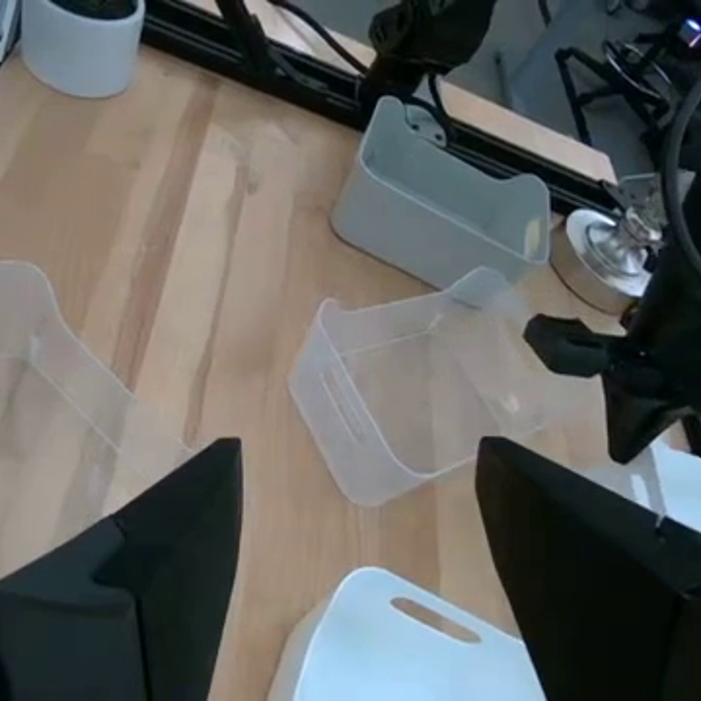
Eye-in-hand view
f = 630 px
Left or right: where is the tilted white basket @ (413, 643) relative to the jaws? right
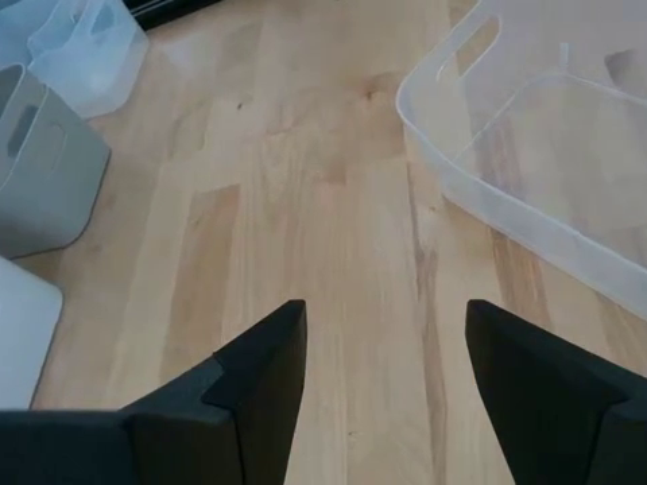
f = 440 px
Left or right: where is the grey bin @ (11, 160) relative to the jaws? left
